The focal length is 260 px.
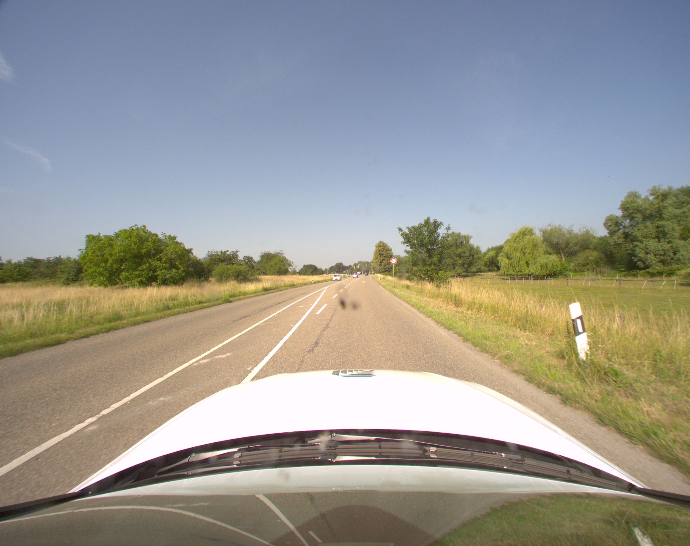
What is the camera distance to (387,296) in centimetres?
1646

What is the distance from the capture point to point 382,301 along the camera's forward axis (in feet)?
44.5

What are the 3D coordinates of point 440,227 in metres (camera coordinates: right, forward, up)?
(8.00, 22.77, 3.86)

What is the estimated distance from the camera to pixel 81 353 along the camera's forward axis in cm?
541

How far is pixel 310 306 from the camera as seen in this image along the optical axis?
40.4 feet

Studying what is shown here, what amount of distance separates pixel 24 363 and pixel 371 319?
25.1ft

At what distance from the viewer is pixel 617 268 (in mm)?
64911

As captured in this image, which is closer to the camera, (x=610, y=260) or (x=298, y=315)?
(x=298, y=315)

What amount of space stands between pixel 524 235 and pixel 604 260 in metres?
20.7

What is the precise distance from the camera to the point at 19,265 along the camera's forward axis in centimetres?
4597

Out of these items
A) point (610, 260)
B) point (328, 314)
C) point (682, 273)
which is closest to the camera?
point (328, 314)

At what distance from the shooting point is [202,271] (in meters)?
49.0

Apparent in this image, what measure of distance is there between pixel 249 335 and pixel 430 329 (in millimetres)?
4793

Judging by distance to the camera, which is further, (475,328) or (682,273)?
(682,273)

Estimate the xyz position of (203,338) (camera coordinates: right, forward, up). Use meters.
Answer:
(-3.64, 6.40, -1.63)

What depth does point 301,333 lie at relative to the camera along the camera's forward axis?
22.2 feet

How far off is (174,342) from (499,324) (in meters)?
8.54

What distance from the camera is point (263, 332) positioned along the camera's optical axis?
6.90 m

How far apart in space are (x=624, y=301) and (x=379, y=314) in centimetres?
2704

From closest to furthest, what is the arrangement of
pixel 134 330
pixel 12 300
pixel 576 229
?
pixel 134 330 → pixel 12 300 → pixel 576 229

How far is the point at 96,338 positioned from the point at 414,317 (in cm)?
903

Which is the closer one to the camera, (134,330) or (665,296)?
(134,330)

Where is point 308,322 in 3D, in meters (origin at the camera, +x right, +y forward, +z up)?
(-1.30, 8.22, -1.59)
